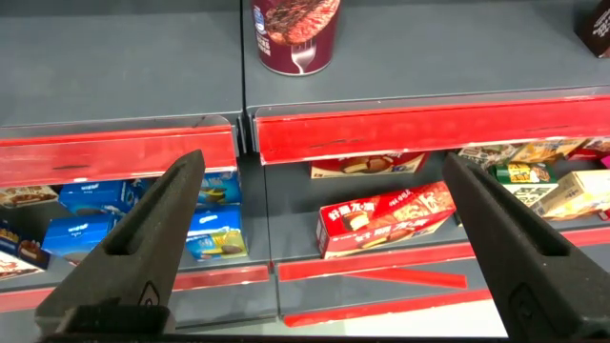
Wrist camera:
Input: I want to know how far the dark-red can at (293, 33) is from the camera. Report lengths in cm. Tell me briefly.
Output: About 22.1 cm from the camera.
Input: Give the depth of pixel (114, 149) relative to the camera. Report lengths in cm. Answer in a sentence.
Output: That's 23.1 cm.
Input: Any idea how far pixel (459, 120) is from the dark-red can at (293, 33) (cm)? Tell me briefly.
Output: Around 14.9 cm.
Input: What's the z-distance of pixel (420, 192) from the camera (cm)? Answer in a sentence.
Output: It's about 50.3 cm away.
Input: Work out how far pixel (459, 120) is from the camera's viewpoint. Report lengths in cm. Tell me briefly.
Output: Somewhere near 25.1 cm.
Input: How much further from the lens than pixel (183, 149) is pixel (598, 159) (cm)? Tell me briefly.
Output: by 40.6 cm
